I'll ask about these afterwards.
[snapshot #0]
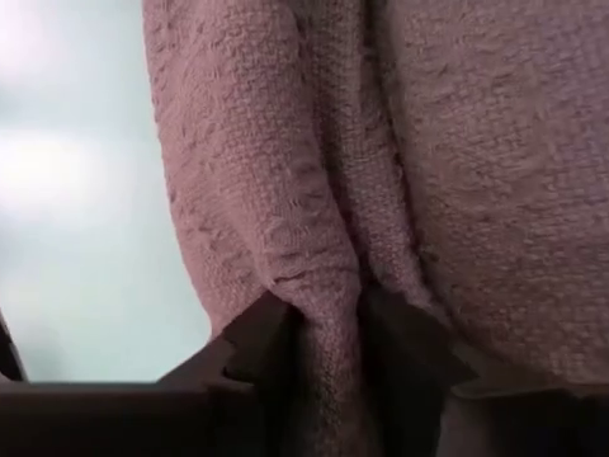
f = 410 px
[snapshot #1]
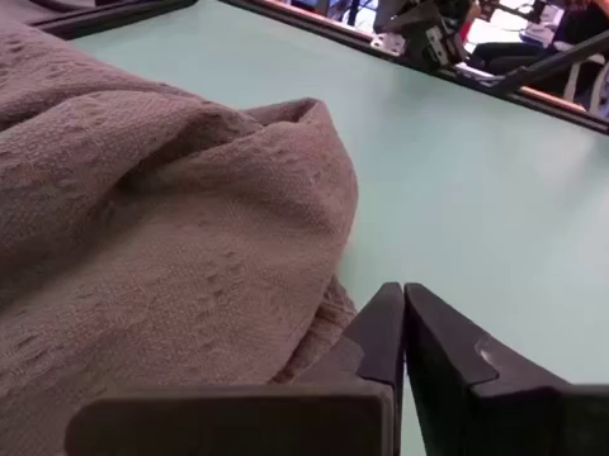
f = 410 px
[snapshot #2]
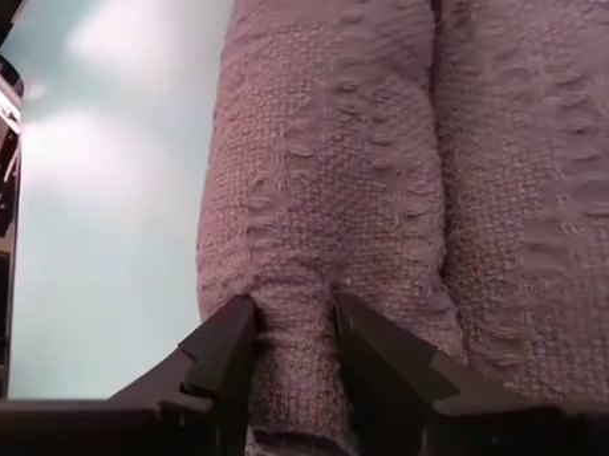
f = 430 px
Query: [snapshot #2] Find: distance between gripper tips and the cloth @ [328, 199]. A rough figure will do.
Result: Around 3 cm
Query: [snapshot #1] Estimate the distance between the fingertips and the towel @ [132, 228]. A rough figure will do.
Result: Around 12 cm
